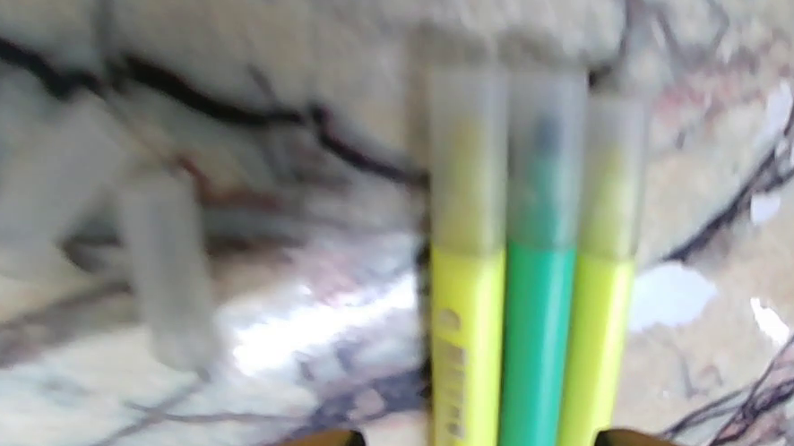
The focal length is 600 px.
Q1. Suppose the yellow marker near column 468, row 98 and the translucent pen cap near column 616, row 121 trade spots. Would the yellow marker near column 468, row 98 then be the one farther left in the image?
A) no
B) yes
A1. A) no

Q2. Reading the objects left to right like words in a sentence, does the translucent pen cap near column 616, row 121 come before or after the yellow marker near column 468, row 98?
A) before
B) after
A2. B) after

